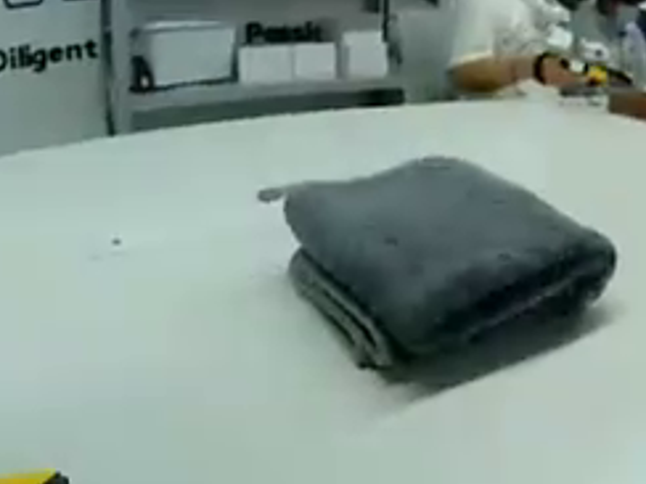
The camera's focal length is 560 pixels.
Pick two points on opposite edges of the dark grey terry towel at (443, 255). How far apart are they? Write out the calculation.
Actual size ≈ 19.1 cm
Opposite edges: (298, 287), (583, 226)
Size in the image = √((583 − 298)² + (287 − 226)²) = 291 px
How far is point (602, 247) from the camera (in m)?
0.34
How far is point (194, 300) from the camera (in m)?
0.37
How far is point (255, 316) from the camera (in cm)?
35.3
